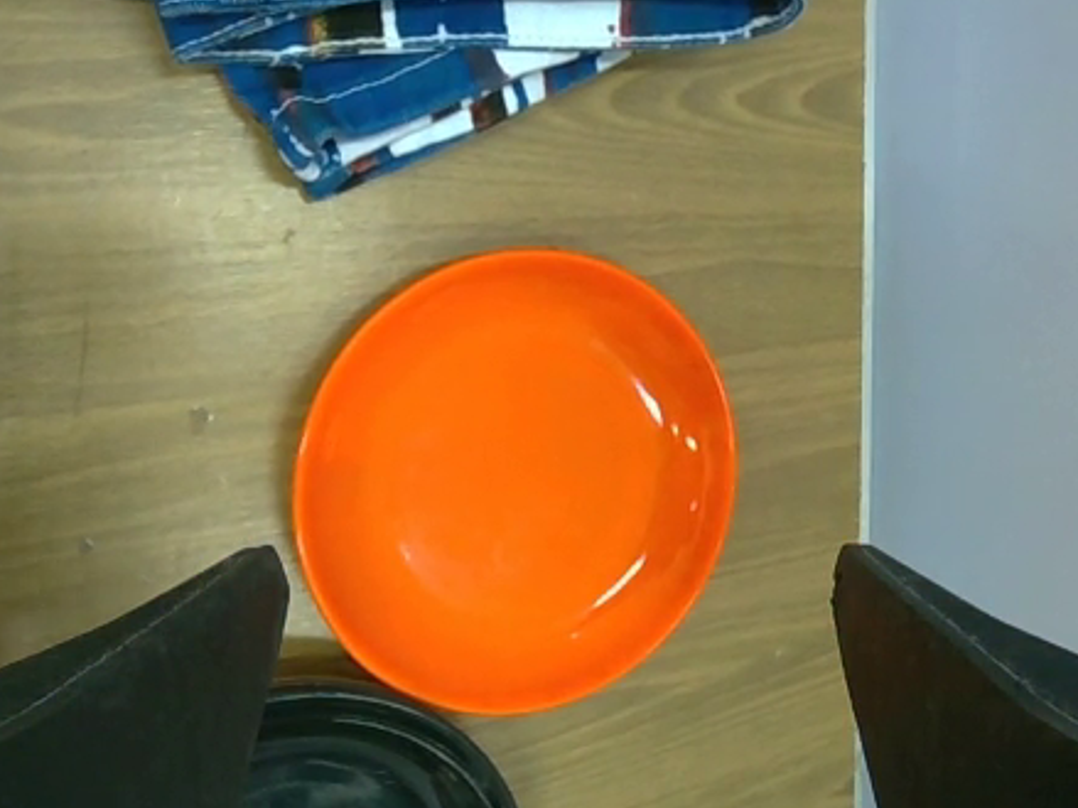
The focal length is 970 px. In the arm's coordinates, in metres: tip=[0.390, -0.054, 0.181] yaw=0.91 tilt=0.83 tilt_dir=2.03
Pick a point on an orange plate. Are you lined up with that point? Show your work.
Orange plate: at (514, 487)
Spot straight below the gripper: (351, 441)
Gap right in the image ~ 0.053 m
Gap up in the image ~ -0.019 m
Image right, in the arm's axes = (cos(yaw), sin(yaw)) = (cos(0.91), sin(0.91)) = (0.614, 0.790)
Image up, in the arm's axes = (-sin(yaw), cos(yaw)) = (-0.790, 0.614)
Move = gap right * image right + gap up * image up = 0.053 * (0.614, 0.790) + (-0.019) * (-0.790, 0.614) = (0.048, 0.030) m
Goal = tip + move = (0.390, -0.054) + (0.048, 0.030) = (0.438, -0.024) m
Length of the move = sqrt(0.048**2 + 0.030**2) = 0.057 m
Lined up (within 0.02 m)? 0.057 >= 0.02, so no
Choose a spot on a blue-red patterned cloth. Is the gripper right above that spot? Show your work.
Blue-red patterned cloth: at (386, 1)
Spot straight below the gripper: (351, 441)
Gap right in the image ~ 0.010 m
Gap up in the image ~ 0.121 m
Image right, in the arm's axes = (cos(yaw), sin(yaw)) = (cos(0.91), sin(0.91)) = (0.614, 0.790)
Image up, in the arm's axes = (-sin(yaw), cos(yaw)) = (-0.790, 0.614)
Move = gap right * image right + gap up * image up = 0.010 * (0.614, 0.790) + 0.121 * (-0.790, 0.614) = (-0.089, 0.082) m
Goal = tip + move = (0.390, -0.054) + (-0.089, 0.082) = (0.301, 0.028) m
Length of the move = sqrt((-0.089)**2 + 0.082**2) = 0.121 m
Lined up (within 0.02 m)? 0.121 >= 0.02, so no
